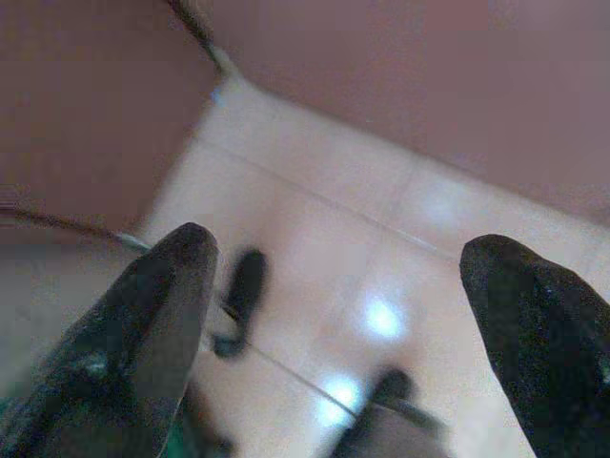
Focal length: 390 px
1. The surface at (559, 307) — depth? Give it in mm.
The surface at (559, 307) sits 65 mm from the camera.
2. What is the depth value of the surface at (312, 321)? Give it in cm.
In this image, the depth of the surface at (312, 321) is roughly 66.6 cm.
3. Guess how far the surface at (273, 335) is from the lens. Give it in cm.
Along the camera's viewing axis, the surface at (273, 335) is 67.1 cm out.
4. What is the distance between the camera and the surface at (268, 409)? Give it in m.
In this image, the depth of the surface at (268, 409) is roughly 0.652 m.
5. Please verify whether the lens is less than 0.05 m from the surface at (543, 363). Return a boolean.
False
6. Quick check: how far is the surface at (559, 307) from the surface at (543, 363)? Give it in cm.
From the surface at (559, 307) to the surface at (543, 363) it is 1.1 cm.
